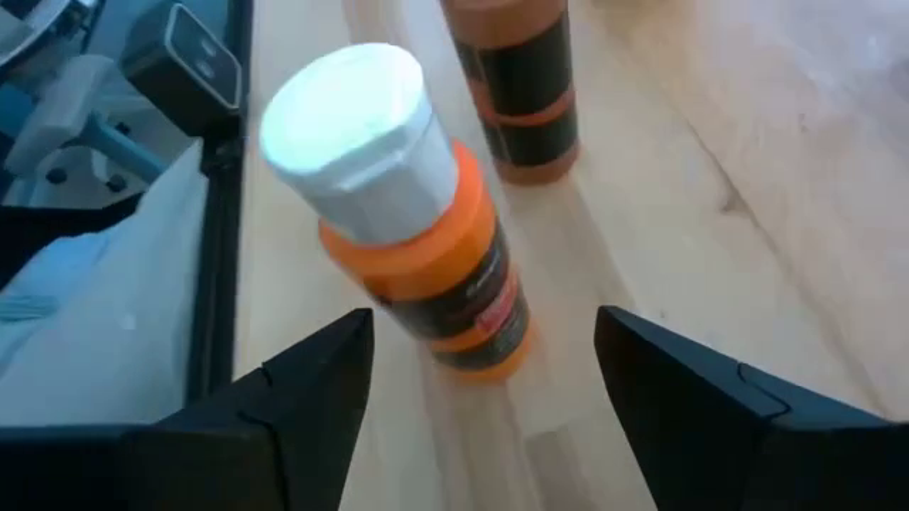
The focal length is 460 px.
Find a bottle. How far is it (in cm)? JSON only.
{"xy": [358, 148], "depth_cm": 6.3}
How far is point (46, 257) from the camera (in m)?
0.438
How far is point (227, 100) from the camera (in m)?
0.227
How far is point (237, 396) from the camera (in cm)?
6.4
